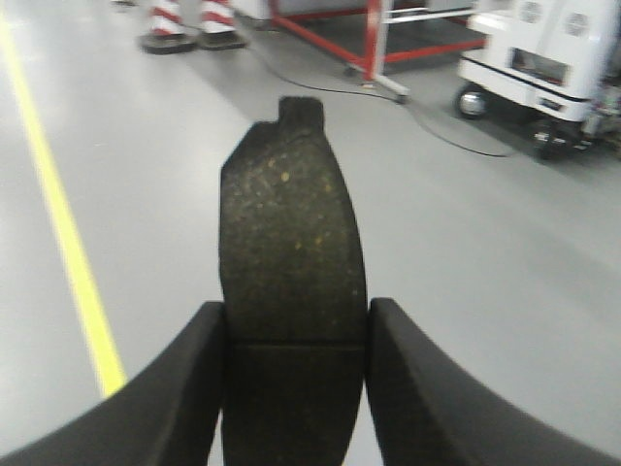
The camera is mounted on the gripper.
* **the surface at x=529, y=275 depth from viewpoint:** 1.6 metres
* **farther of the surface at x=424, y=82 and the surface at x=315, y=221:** the surface at x=424, y=82
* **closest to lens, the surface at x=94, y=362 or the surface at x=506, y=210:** the surface at x=94, y=362
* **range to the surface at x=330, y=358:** 0.1 metres
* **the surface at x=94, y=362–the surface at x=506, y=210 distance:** 1.6 metres
